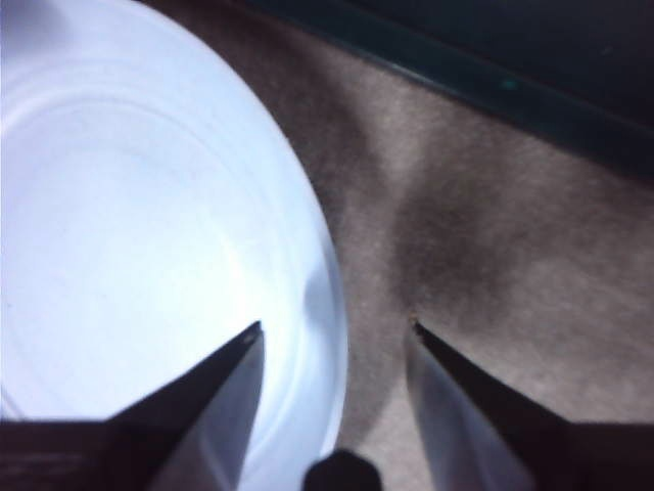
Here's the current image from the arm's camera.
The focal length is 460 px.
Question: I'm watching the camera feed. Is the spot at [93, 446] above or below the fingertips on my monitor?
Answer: Below

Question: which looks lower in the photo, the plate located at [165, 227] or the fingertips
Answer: The fingertips

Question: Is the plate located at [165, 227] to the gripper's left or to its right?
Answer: Left

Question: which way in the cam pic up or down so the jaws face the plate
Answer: Up

